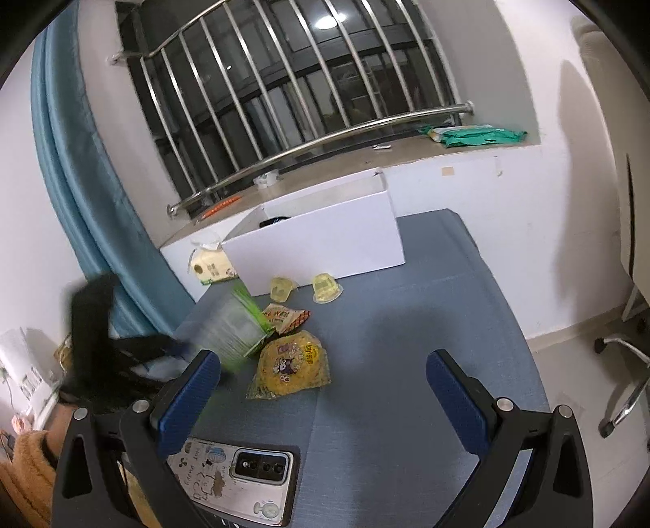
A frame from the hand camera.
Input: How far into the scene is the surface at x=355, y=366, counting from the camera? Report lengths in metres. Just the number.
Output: 0.254
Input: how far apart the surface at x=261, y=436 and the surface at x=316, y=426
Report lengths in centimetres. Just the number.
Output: 6.0
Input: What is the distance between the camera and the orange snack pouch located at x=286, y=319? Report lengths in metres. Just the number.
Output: 0.341
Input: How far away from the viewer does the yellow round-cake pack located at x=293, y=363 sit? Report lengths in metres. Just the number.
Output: 0.254
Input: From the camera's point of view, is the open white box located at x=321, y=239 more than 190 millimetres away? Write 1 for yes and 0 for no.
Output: 1
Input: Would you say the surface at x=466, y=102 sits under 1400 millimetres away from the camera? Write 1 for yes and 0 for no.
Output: 1
